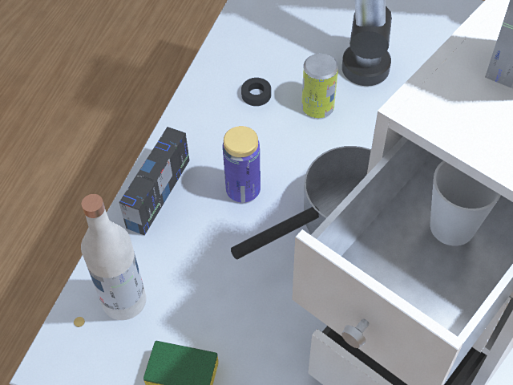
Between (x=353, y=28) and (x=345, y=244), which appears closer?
(x=345, y=244)

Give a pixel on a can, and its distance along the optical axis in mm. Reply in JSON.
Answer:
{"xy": [319, 85], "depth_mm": 1517}

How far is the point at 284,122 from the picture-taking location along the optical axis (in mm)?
1598

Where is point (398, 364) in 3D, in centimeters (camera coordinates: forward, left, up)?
(89.9, -15.9, -19.2)

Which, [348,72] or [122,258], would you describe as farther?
[348,72]

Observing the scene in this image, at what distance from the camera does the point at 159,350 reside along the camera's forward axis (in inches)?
50.75

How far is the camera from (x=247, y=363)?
1314 mm

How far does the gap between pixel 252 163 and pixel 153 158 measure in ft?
0.603

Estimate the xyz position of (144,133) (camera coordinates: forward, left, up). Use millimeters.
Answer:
(2484, 344, 181)

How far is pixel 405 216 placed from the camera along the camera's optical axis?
1.046 metres

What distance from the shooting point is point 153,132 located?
1588 millimetres

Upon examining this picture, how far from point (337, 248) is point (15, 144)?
5.641 feet

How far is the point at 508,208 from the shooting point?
105.1cm

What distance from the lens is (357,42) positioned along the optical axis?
5.118 ft

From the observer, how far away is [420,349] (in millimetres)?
838

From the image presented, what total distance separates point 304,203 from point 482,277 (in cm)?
49.3

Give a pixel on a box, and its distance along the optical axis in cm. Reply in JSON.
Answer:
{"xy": [155, 180], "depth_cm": 141.5}

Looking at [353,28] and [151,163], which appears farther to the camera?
[353,28]

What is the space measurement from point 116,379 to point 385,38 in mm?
796
